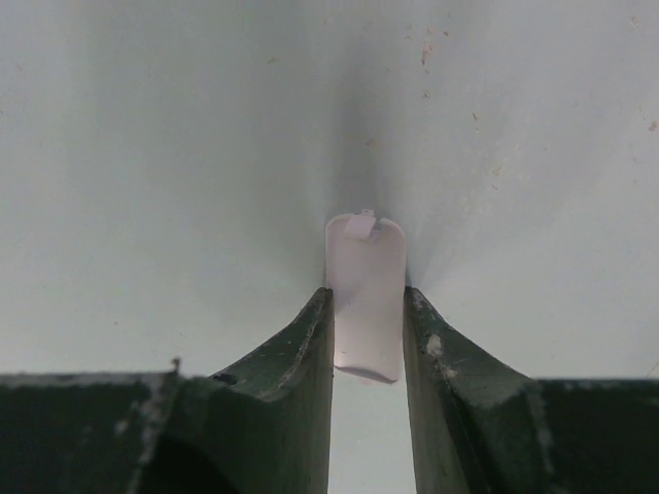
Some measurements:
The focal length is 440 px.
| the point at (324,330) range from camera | 11.0 centimeters |
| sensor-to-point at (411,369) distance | 12.0 centimeters |
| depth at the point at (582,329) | 15.4 centimeters |
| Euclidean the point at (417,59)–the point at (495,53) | 2.2 centimeters |
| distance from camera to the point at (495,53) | 12.2 centimeters |
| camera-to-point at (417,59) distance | 12.3 centimeters |
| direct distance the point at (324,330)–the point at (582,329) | 10.4 centimeters |
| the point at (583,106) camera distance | 12.6 centimeters |
